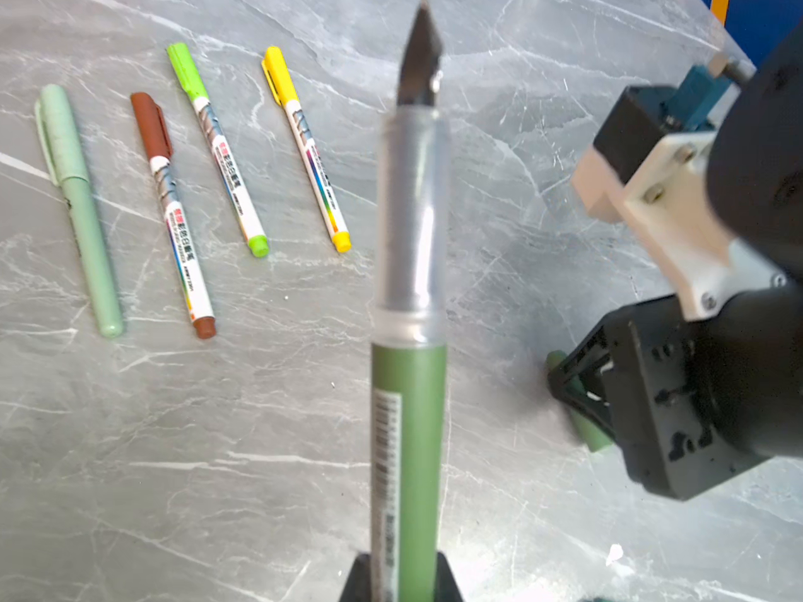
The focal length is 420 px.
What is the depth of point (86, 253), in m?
0.20
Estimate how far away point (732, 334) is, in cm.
15.3
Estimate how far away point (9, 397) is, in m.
0.18
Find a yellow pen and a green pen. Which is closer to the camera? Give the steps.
Yellow pen: at (274, 62), depth ≈ 27.4 cm
Green pen: at (56, 122), depth ≈ 22.0 cm
Depths: 22.0 < 27.4
Answer: green pen
